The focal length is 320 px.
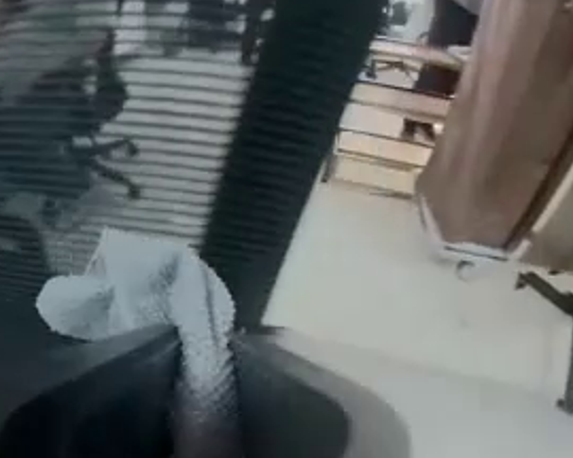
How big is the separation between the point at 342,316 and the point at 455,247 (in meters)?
0.423

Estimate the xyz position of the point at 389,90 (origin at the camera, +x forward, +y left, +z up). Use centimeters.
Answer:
(127.1, -45.2, 56.6)

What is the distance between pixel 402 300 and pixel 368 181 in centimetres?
58.6

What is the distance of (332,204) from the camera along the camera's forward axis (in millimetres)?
1391

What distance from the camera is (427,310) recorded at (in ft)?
3.497

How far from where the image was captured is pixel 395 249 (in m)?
1.245

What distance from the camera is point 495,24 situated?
2.367ft

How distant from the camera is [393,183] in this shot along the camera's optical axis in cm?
145.6

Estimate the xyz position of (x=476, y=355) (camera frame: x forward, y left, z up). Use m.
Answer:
(0.960, -0.598, -0.400)

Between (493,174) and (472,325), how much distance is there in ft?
1.636

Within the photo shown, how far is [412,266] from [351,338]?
0.388m

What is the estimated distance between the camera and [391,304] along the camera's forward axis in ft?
3.515

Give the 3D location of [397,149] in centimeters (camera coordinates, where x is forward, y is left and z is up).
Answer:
(156.2, -56.2, 37.9)

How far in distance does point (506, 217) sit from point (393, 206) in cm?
52.9

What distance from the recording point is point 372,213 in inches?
54.05

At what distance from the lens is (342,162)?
1.514m

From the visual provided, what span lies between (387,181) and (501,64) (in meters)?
0.783

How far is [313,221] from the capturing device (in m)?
1.311
